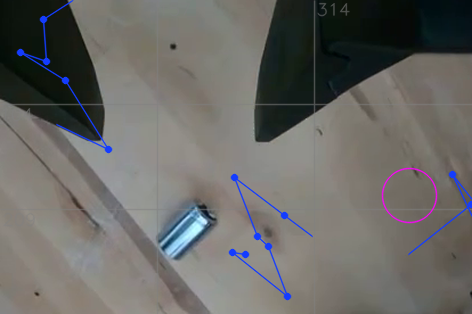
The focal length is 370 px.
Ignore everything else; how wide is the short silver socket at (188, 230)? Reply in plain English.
The true width of the short silver socket at (188, 230) is 16 mm.
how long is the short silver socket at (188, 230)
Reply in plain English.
End to end, the short silver socket at (188, 230) spans about 30 mm.
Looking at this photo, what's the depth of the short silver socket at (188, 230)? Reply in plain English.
From the lens, the short silver socket at (188, 230) is about 168 mm away.
